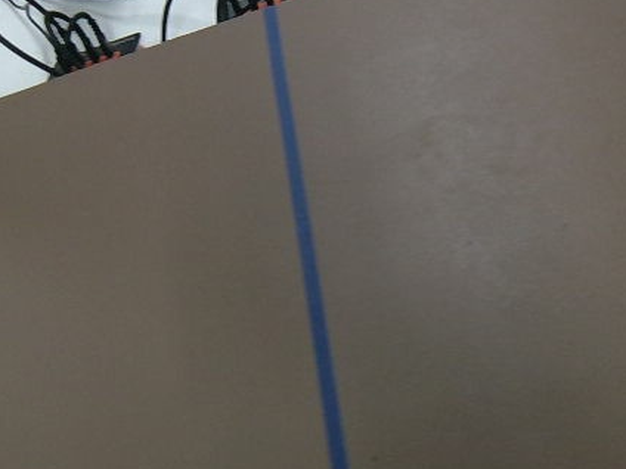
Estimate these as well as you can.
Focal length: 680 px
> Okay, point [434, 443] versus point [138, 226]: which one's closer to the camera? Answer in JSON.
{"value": "point [434, 443]"}
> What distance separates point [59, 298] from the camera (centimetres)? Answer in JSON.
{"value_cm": 47.3}
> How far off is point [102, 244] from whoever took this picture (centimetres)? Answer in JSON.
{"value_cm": 48.2}
